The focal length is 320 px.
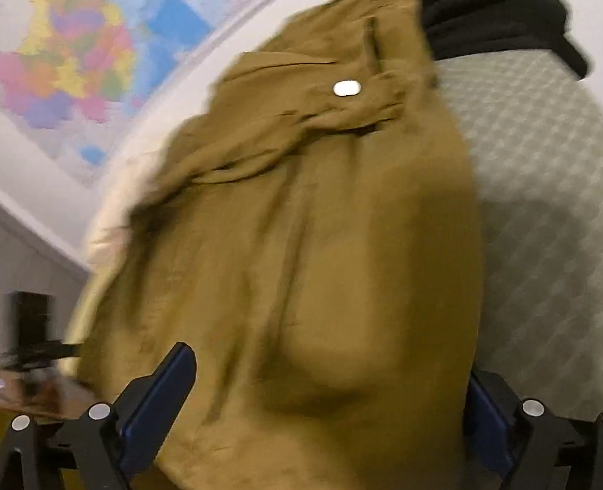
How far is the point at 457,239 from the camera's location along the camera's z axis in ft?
0.389

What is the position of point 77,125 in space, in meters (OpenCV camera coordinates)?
(-0.614, -0.335, 0.677)

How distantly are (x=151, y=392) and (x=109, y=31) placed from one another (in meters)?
0.695

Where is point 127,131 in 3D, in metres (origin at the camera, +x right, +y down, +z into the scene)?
(-0.432, -0.285, 0.677)

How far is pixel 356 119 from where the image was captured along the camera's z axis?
0.684ft

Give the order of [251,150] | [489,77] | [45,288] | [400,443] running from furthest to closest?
[45,288] → [251,150] → [489,77] → [400,443]

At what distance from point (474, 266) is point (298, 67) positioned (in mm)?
240

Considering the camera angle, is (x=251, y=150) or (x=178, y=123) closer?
(x=251, y=150)

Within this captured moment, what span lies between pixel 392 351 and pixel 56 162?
1.164 m

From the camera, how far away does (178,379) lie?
9.3cm

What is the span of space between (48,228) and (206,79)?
4.399ft

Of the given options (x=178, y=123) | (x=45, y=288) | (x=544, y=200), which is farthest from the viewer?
(x=45, y=288)

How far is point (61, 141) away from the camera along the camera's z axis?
737 millimetres

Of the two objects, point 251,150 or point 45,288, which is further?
point 45,288

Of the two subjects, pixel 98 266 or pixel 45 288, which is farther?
pixel 45 288

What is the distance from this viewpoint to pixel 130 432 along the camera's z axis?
0.205 ft

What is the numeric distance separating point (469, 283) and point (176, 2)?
598 millimetres

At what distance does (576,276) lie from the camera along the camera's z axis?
0.086 meters

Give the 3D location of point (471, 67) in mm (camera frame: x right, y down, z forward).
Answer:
(133, -144, 201)

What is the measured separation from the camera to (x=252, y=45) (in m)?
0.466

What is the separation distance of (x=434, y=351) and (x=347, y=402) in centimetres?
3.7

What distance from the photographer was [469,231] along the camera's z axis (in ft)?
0.384

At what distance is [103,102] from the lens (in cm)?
60.7
